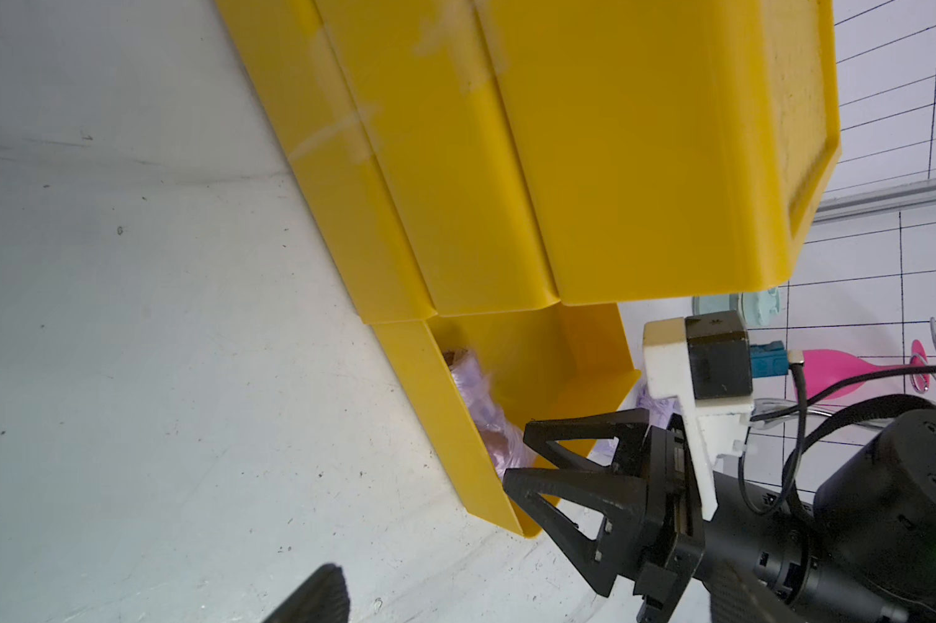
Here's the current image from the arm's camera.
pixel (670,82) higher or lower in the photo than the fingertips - Higher.
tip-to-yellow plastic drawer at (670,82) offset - Right: 1.4 inches, up: 3.7 inches, forward: 2.1 inches.
